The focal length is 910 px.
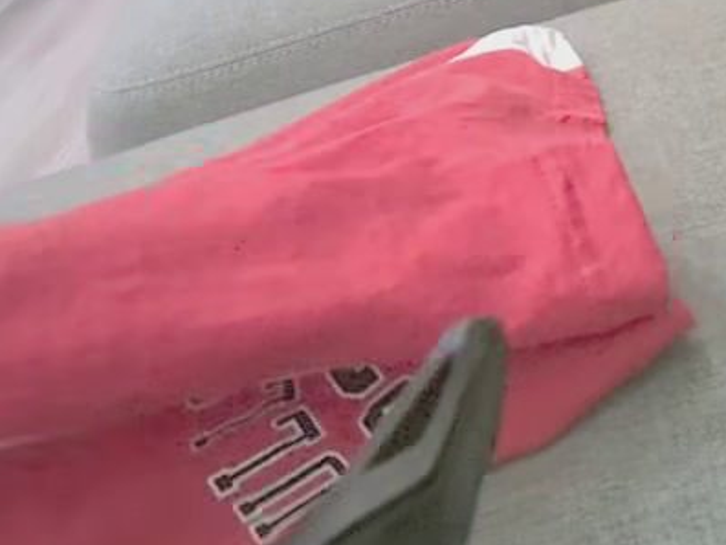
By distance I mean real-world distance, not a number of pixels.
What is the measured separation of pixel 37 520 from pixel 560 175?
0.127m

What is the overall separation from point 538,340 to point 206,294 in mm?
63

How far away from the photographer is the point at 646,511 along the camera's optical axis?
0.570 feet

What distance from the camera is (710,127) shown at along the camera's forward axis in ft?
0.864

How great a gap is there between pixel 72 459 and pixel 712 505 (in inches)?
5.21

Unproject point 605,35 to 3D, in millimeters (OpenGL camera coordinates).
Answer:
(93, 95, -353)

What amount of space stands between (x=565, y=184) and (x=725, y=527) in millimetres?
82

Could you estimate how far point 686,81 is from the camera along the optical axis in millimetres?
293

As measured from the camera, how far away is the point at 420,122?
25.1cm

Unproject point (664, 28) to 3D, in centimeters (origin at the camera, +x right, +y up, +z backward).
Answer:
(11.3, 9.6, -33.6)

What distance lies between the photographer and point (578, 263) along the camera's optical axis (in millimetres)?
187

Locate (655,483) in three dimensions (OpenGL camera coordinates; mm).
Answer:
(57, -43, -177)

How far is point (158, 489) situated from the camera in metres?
0.210

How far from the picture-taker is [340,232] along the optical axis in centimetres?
19.8

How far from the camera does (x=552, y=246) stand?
190 millimetres

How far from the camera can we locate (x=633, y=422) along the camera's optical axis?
0.190 meters

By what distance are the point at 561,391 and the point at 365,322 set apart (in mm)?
44

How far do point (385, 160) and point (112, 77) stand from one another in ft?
1.571
